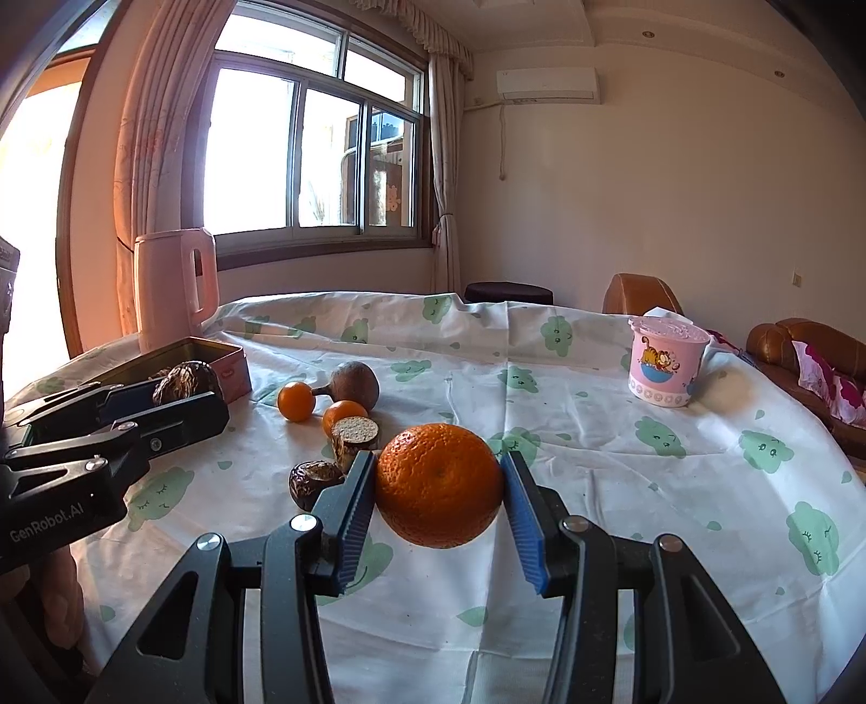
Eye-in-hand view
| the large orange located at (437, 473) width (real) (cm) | 4.2 |
